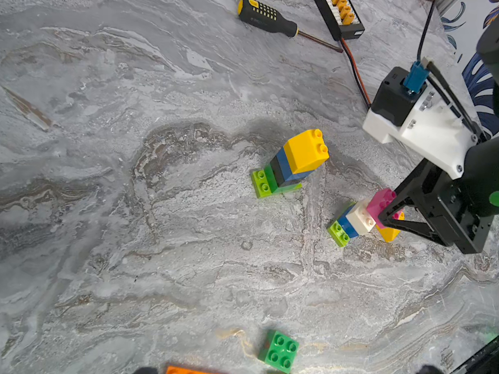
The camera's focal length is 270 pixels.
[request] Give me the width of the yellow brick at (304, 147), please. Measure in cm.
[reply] About 4.1 centimetres.
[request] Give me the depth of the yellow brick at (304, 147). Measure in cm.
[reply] About 28.0 centimetres.
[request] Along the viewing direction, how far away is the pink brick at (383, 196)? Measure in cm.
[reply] About 33.2 centimetres.
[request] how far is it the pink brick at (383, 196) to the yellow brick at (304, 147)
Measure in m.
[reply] About 0.119 metres.
